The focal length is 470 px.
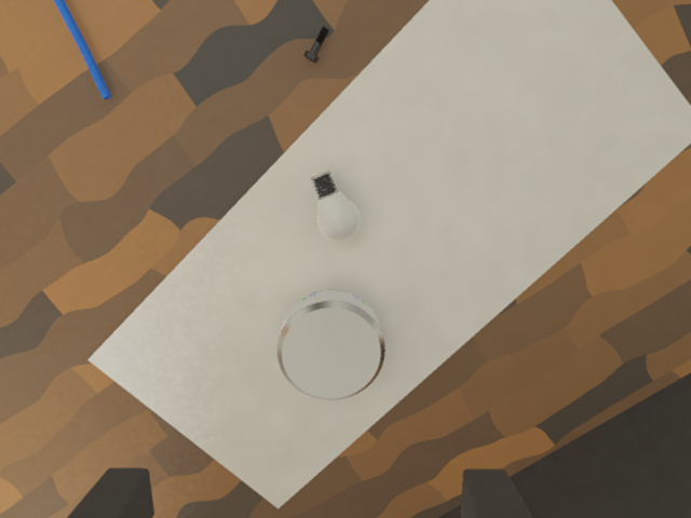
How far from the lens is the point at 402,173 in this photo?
1.197ft

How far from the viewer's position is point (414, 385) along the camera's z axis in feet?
1.350

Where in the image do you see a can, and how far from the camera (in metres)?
[330, 345], 0.361 metres

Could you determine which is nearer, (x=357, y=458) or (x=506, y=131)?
(x=506, y=131)

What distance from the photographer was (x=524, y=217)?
0.377m

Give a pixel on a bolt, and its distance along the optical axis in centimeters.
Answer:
(316, 45), 33.4 centimeters

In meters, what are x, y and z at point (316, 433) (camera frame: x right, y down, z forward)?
(-0.026, 0.157, 0.420)

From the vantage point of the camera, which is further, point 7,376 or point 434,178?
point 7,376

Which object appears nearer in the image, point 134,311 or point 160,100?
point 160,100

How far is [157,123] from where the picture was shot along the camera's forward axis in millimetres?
350

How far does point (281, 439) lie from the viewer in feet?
1.379

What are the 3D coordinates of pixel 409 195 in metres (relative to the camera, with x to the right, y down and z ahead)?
(0.051, -0.050, 0.370)

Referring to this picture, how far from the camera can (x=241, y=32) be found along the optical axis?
33.7 centimetres

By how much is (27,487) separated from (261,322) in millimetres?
270

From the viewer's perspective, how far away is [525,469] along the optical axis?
2.266ft

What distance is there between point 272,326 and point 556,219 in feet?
0.818

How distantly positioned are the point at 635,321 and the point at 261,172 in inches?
13.41

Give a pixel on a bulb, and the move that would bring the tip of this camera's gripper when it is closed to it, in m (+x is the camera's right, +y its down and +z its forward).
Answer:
[335,209], offset (0.001, -0.084, 0.245)

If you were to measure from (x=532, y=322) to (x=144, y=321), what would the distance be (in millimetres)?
328

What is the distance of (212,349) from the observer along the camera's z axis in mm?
396
